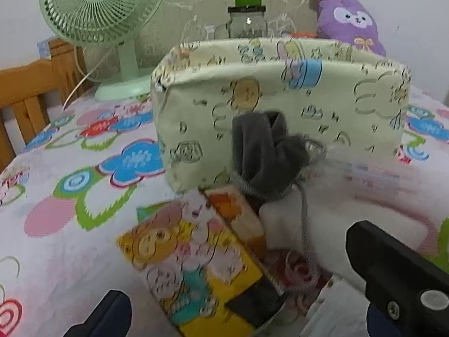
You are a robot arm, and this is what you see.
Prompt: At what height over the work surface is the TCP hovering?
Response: About 2.9 centimeters

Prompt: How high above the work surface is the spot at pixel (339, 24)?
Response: About 10.6 centimeters

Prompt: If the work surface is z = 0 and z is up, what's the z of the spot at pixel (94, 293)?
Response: About 0.0 centimeters

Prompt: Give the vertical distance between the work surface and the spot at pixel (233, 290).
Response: About 3.0 centimeters

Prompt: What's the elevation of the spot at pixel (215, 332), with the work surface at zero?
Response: About 2.6 centimeters

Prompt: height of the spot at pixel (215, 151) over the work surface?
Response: About 3.8 centimeters

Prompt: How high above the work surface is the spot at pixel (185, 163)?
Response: About 3.1 centimeters

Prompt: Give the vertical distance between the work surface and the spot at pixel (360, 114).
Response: About 6.0 centimeters

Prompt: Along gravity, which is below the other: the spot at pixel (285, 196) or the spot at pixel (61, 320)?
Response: The spot at pixel (61, 320)

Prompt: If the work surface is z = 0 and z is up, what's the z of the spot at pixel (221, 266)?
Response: About 3.5 centimeters

